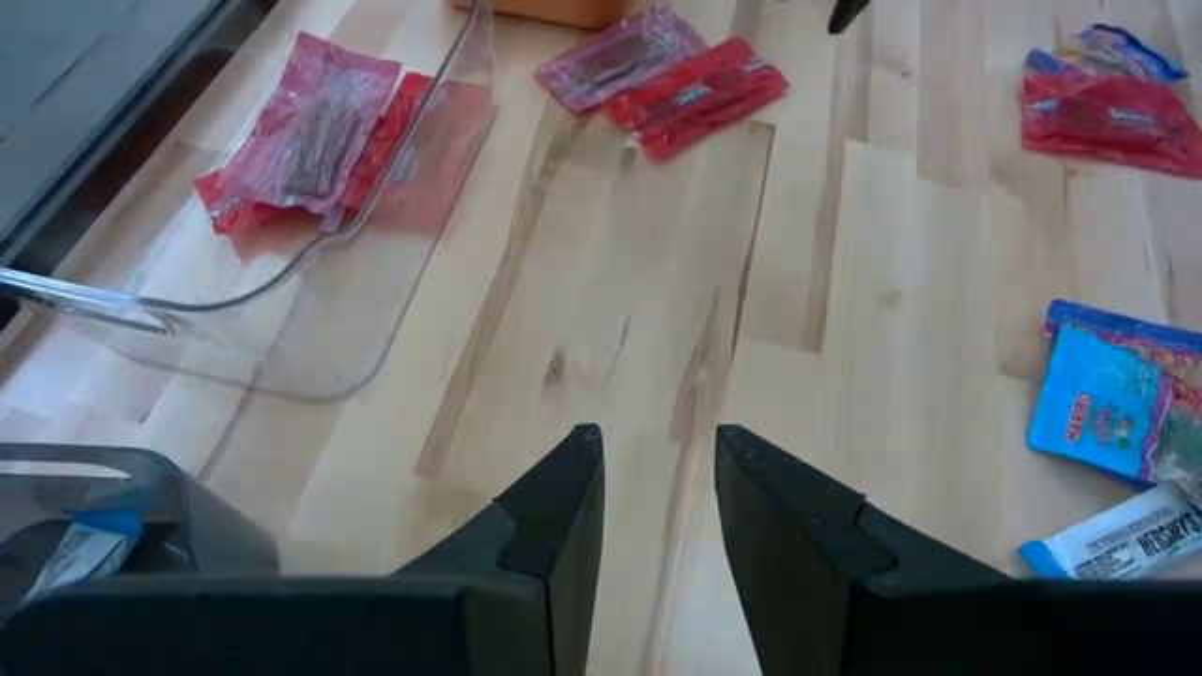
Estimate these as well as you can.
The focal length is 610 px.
**The pink wrapper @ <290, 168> sits toward which compass direction, west or east, if this photo was taken with the camera level and looking north?**
west

**Sweeping the gripper from the image's right edge toward its left edge, which object does it meet first, the pink wrapper or the packet @ <716, 87>?**
the packet

